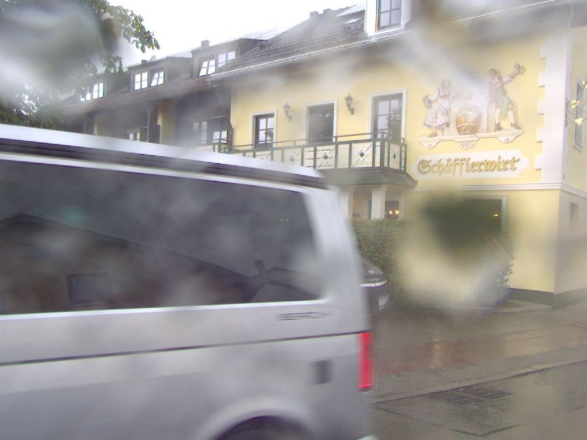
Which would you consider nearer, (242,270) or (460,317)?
(242,270)

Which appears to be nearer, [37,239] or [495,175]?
[37,239]

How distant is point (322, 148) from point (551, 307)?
7.02m

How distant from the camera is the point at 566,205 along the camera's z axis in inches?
627

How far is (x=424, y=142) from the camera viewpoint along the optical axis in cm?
1617

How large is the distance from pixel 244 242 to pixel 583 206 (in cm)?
1702

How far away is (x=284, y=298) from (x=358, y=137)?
43.9 feet

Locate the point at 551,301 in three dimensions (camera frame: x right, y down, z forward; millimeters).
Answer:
(6216, 1928, 14360)

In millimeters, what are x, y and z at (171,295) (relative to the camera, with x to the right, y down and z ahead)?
(-522, 310, 2365)

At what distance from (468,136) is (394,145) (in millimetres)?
1890

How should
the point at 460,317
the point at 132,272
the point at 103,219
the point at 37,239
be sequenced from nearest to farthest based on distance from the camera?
the point at 37,239 → the point at 103,219 → the point at 132,272 → the point at 460,317

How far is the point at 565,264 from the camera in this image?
15531 mm

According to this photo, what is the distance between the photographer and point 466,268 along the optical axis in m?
13.4

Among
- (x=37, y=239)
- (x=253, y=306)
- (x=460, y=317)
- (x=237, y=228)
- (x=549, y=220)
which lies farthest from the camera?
(x=549, y=220)

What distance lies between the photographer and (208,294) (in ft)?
8.15

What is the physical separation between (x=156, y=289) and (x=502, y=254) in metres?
12.6

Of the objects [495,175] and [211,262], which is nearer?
[211,262]

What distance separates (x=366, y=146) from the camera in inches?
616

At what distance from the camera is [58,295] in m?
2.10

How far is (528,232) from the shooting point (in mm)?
14568

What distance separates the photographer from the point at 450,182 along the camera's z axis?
51.4 feet

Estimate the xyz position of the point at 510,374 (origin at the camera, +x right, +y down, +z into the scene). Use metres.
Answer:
(5.38, 3.72, 14.60)

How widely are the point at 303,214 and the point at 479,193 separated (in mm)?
13305
